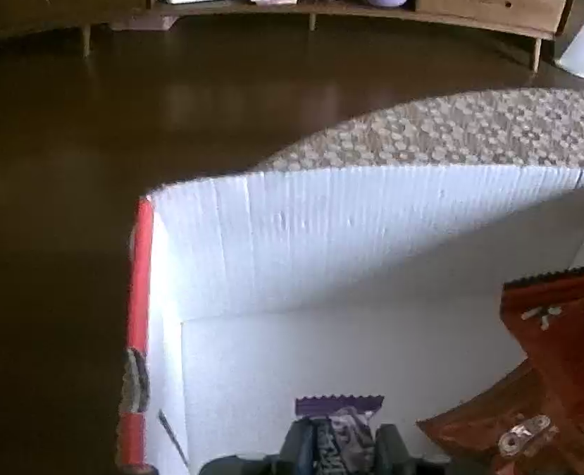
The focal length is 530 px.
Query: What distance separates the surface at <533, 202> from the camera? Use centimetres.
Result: It's about 29.9 centimetres away.
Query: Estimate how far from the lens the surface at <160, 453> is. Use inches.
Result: Depth: 8.2 inches.
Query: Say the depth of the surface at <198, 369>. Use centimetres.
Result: About 31.3 centimetres.
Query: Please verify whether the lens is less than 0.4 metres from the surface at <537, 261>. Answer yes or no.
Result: Yes.
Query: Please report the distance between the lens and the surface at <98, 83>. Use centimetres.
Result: 158.6 centimetres, roughly.
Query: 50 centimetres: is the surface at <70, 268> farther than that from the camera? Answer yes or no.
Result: Yes.
